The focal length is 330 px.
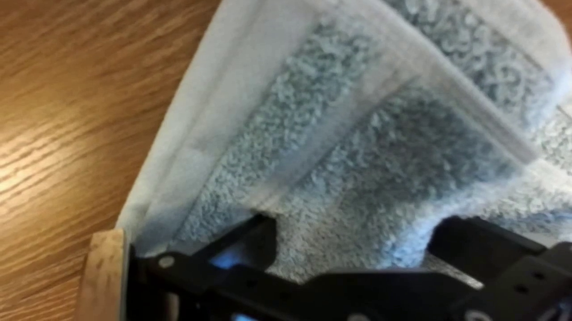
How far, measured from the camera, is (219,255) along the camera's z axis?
10.3 centimetres

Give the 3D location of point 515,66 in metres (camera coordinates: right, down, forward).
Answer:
(0.070, -0.029, 0.100)

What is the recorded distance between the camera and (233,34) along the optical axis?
0.326ft

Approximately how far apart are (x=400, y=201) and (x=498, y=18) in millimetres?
65

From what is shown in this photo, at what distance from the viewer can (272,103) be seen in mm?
108

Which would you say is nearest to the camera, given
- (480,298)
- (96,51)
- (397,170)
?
(480,298)

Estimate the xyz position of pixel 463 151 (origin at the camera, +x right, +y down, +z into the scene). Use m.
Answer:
(0.058, -0.003, 0.108)

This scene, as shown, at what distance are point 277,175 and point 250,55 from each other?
0.143 feet

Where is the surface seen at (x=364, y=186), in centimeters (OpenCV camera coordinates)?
(2.9, 0.9, 12.3)

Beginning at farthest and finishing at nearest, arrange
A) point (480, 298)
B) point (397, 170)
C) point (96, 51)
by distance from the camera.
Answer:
point (397, 170), point (96, 51), point (480, 298)

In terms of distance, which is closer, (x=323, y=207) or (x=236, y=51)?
(x=236, y=51)

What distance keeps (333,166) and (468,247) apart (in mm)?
55

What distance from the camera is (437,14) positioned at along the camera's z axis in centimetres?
9.6

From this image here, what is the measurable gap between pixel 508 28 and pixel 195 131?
0.102 meters

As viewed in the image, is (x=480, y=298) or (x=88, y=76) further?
(x=88, y=76)

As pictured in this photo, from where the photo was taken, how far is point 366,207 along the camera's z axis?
4.96 inches

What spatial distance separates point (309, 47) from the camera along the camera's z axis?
100mm

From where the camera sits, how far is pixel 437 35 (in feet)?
0.324

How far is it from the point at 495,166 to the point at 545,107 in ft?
0.077

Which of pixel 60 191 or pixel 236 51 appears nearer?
pixel 236 51

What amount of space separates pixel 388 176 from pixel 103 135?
0.332 feet

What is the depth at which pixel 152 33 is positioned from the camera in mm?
95

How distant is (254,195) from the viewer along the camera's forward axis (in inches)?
4.90
